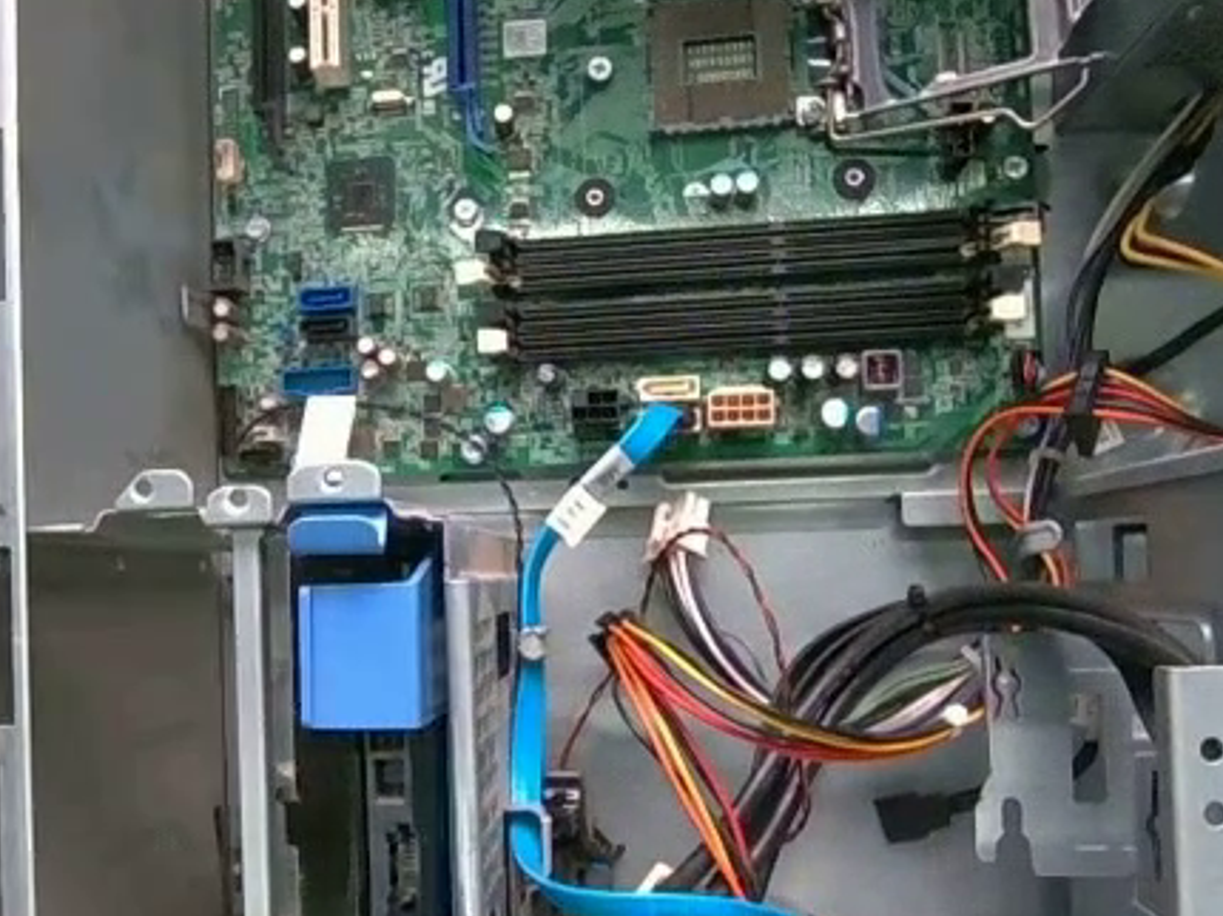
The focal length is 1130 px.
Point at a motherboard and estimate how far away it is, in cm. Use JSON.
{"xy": [595, 132], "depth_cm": 33.5}
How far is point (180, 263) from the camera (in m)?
0.332
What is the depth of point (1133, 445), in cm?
27.6
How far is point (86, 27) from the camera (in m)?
0.281
